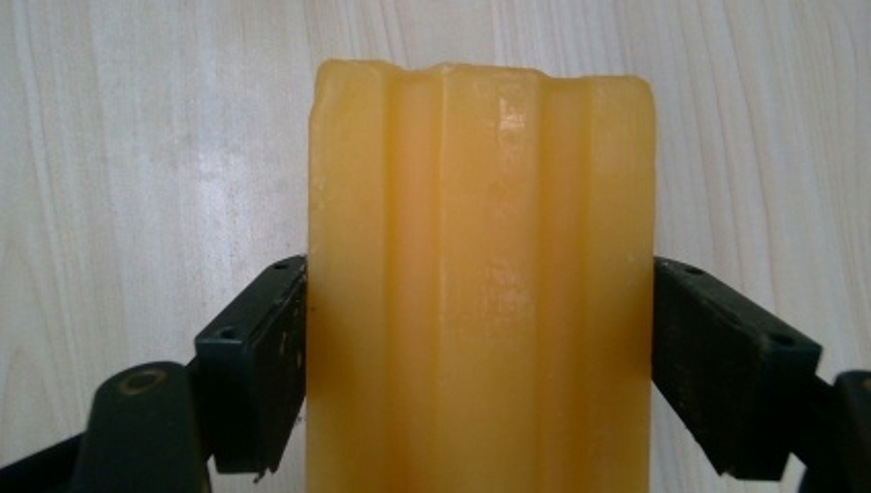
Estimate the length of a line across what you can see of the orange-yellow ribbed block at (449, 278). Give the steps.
Actual size ≈ 6.6 cm
Edge pixels: (308, 276), (651, 282)
Apparent size = sqrt((651 - 308)^2 + (282 - 276)^2) = 343 px
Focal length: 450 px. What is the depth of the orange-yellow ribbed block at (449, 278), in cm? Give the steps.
Depth = focal length * actual size / apparent size = 450 * 6.6 / 343 = 8.7 cm
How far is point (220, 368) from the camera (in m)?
0.07
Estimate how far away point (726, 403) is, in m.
0.07
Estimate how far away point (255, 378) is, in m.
0.07
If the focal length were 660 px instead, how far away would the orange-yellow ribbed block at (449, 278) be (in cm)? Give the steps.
Depth = focal length * actual size / apparent size = 660 * 6.6 / 343 = 12.7 cm
